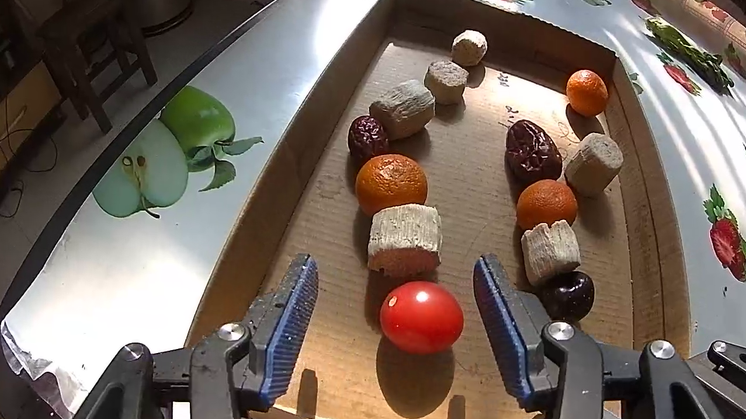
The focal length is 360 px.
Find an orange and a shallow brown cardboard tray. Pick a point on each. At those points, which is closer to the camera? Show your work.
Orange: at (389, 180), depth: about 15.7 cm
Shallow brown cardboard tray: at (441, 412), depth: about 12.2 cm
Compare the depths: 12.2 < 15.7
Closer: shallow brown cardboard tray
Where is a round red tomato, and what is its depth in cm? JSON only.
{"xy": [422, 317], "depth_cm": 11.6}
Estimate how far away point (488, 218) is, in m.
0.182
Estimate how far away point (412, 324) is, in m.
0.116
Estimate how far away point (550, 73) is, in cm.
27.6
